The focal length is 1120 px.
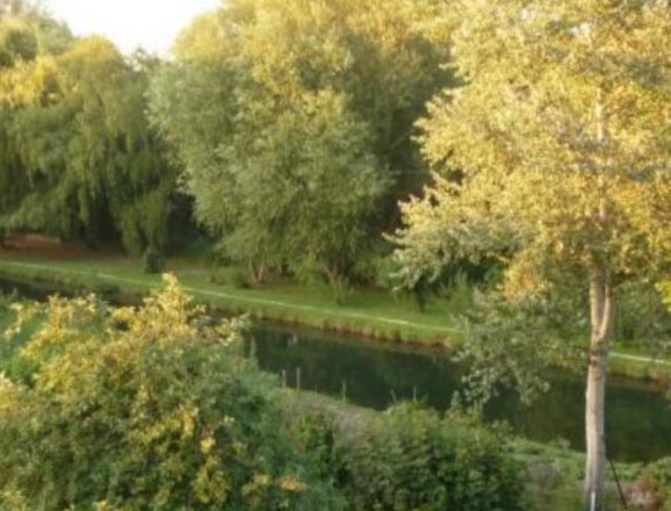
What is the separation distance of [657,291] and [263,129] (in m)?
17.0

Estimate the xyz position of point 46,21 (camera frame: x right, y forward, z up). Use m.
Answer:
(-10.39, 40.03, 8.43)

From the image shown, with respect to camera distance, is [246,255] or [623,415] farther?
[246,255]

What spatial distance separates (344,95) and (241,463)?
19.8m

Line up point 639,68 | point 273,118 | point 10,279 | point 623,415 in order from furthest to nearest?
1. point 10,279
2. point 273,118
3. point 623,415
4. point 639,68

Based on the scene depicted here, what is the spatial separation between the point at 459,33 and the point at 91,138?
20.9m

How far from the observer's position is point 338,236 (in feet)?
94.9

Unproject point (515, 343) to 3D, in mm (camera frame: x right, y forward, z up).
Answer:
(2042, 12762, -999)

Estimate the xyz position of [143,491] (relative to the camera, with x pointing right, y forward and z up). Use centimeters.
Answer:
(-136, 794, -167)

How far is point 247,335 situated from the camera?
1069 inches

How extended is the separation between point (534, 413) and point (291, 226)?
10.7 m

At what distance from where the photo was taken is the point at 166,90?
29563 millimetres

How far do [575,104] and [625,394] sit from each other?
33.4ft

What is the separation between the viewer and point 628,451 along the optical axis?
18.1 meters

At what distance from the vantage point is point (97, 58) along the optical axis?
32.9 meters

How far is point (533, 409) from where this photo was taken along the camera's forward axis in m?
20.3

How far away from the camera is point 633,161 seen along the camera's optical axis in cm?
1188

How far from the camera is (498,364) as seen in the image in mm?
12926

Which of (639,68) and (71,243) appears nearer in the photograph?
(639,68)

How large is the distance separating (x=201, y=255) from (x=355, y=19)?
9945 millimetres

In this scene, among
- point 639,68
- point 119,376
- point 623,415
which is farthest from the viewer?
point 623,415

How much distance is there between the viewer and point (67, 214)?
112ft

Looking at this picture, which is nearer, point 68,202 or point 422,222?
point 422,222
